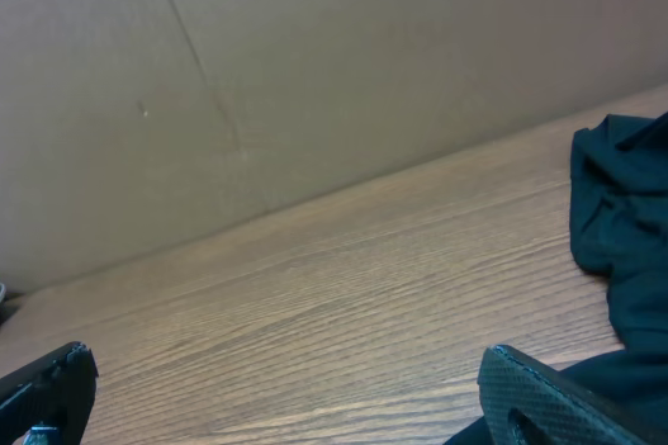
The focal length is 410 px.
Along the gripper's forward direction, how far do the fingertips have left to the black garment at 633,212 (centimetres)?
23.3 cm

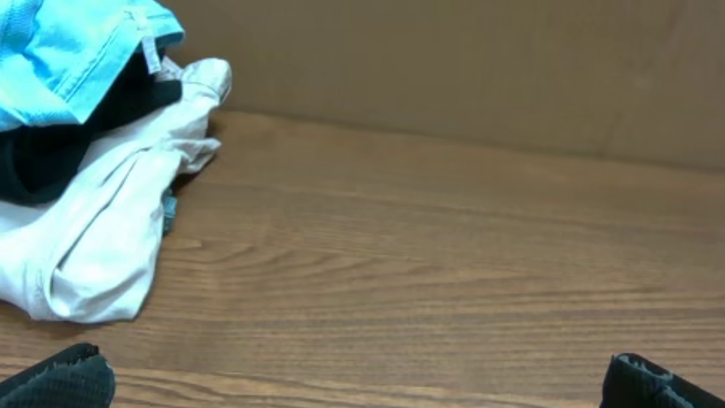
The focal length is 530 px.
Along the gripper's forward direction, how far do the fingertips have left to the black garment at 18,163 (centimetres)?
21.4 cm

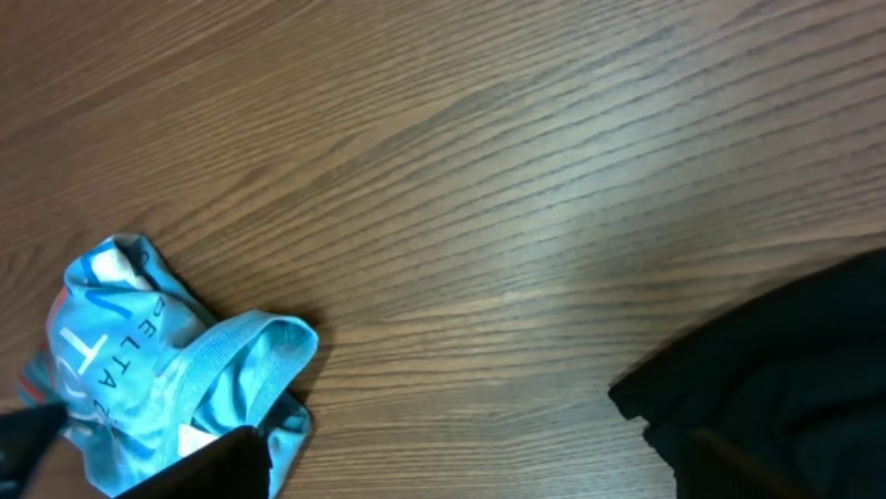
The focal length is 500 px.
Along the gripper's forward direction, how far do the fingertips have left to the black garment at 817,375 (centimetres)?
13.2 cm

